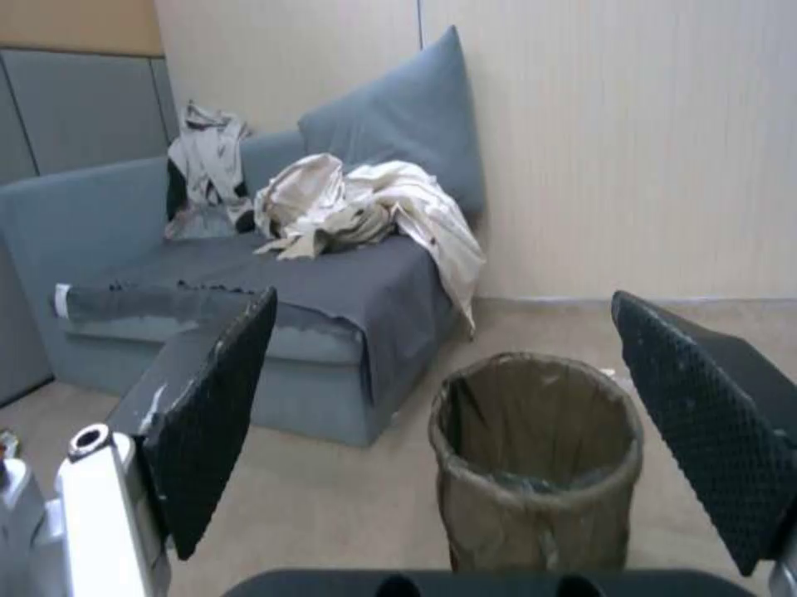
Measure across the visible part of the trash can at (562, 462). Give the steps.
Real span ≈ 20.7 cm
Opposite edges: (437, 462), (641, 462)
Span in pixels = 641 − 437 = 204 px
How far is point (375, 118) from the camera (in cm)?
134.0
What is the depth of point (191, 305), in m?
1.02
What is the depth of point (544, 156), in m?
1.30
